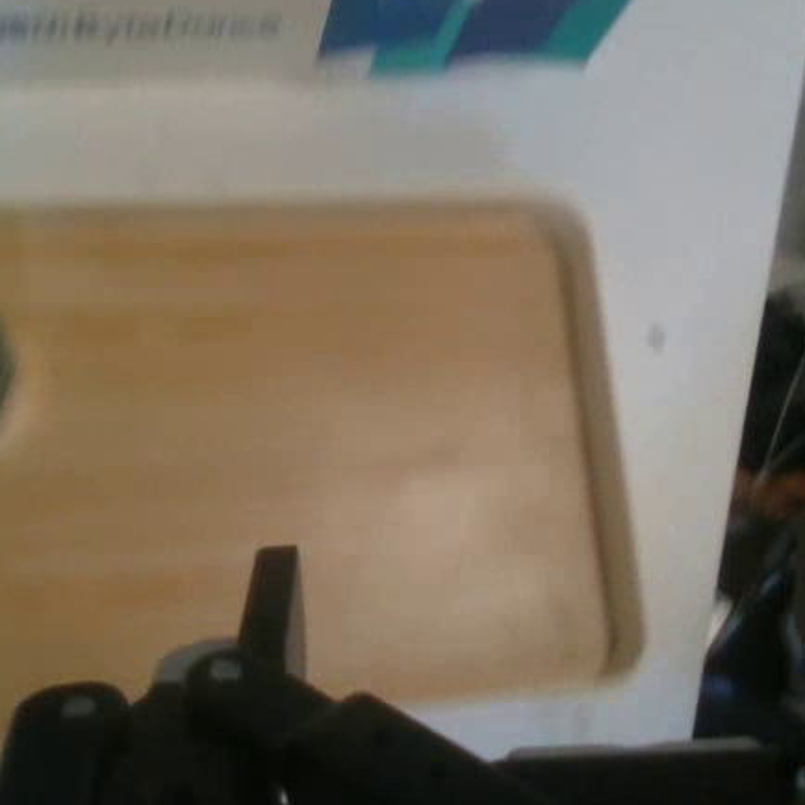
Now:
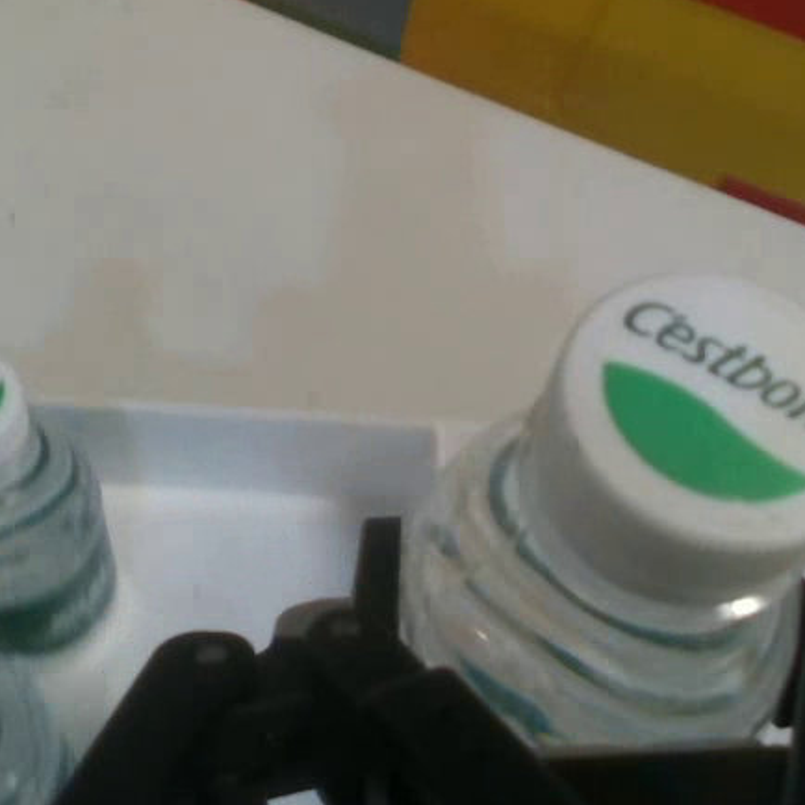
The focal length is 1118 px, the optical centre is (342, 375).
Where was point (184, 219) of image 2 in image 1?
out of view
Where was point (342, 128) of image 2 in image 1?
out of view
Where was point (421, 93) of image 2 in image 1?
out of view
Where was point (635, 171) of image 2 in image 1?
out of view
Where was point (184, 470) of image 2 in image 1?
out of view
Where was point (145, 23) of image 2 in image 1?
out of view
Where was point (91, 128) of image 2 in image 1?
out of view
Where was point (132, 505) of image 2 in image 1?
out of view
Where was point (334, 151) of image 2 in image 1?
out of view
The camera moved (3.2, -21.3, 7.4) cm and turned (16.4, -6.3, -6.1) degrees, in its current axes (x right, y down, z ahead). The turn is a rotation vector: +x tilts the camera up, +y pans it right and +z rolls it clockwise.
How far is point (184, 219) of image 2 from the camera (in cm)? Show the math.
Match in image 1: out of view, so can't triangulate
Depth ≈ 55.6 cm
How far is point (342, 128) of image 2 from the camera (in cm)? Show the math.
Match in image 1: out of view, so can't triangulate
Depth ≈ 59.7 cm
